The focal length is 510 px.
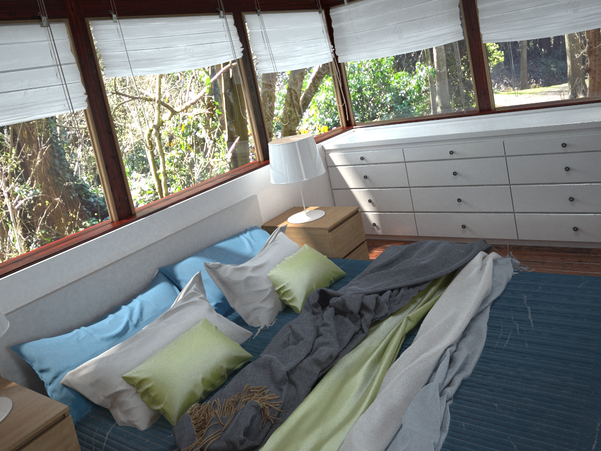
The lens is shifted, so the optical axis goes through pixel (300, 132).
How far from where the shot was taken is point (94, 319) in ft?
8.72

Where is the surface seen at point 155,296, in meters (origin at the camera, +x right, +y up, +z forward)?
(-0.77, -0.87, 2.73)

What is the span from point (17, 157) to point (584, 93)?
387 cm

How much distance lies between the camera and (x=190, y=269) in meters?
2.98

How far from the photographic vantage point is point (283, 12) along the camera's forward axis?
4451 millimetres

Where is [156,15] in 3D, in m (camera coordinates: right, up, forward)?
(-0.94, 0.76, 3.35)

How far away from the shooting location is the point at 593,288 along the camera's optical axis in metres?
2.41

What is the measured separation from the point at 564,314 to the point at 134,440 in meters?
1.87

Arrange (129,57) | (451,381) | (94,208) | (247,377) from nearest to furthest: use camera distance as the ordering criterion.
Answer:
(451,381) < (247,377) < (94,208) < (129,57)

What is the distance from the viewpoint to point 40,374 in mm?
2247

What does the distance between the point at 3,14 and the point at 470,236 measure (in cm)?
341

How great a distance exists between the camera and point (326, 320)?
2.28 m

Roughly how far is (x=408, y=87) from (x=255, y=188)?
1830mm

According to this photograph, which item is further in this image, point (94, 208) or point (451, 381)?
point (94, 208)

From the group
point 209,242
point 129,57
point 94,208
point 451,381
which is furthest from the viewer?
point 209,242

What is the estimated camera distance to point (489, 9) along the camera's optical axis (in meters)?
4.11

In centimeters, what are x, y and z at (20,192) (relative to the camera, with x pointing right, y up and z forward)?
(-142, -30, 259)

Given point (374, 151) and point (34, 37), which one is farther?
point (374, 151)

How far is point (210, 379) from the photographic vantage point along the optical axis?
2.16 metres

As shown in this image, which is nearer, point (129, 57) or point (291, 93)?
point (129, 57)

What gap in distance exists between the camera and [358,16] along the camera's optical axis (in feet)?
15.7

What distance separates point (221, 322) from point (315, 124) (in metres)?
2.48

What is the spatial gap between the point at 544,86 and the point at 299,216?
2.21m
